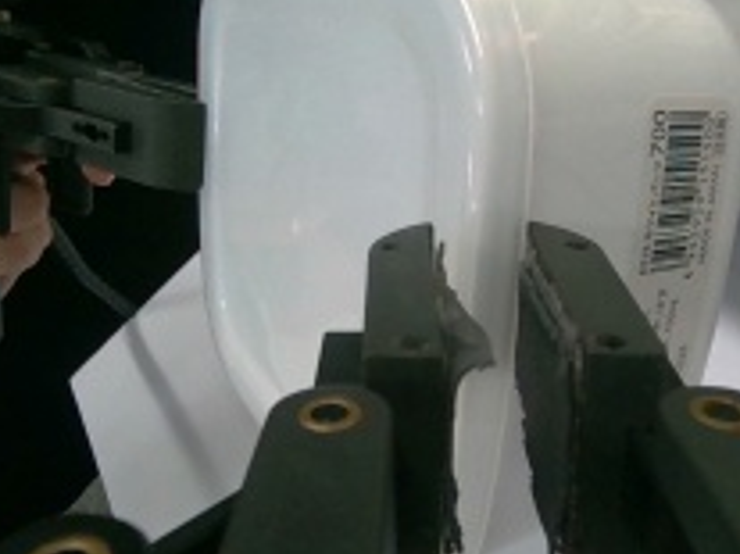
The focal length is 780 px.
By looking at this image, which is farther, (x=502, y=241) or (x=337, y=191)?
(x=337, y=191)

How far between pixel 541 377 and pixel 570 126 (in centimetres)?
4.4

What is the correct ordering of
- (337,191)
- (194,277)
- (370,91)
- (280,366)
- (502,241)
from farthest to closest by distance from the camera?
(194,277) → (280,366) → (337,191) → (370,91) → (502,241)

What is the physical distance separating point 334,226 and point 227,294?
0.178ft

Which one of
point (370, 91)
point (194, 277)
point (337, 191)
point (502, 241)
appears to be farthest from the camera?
point (194, 277)

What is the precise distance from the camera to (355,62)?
14.3 centimetres

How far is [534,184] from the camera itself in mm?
113

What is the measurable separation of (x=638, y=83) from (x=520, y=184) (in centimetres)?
3.9

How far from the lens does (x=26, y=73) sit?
0.219 m

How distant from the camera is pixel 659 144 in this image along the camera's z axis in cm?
13.1

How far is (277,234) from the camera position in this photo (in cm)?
18.7

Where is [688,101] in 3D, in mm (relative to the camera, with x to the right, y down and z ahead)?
(57, -31, 134)

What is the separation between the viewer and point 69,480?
4.738 ft

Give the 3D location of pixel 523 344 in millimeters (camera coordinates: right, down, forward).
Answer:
(20, 9, 99)

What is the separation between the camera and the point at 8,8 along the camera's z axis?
0.259 meters

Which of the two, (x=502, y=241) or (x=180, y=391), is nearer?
(x=502, y=241)

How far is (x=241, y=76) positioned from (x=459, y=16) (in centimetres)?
9.9

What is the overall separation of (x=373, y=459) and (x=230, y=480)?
0.355 m

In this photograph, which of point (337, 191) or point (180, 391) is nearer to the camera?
point (337, 191)

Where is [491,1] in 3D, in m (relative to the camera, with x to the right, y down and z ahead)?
(0.016, -0.036, 0.099)

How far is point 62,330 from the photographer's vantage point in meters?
1.311

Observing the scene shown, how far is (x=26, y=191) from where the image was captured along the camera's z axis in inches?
10.32
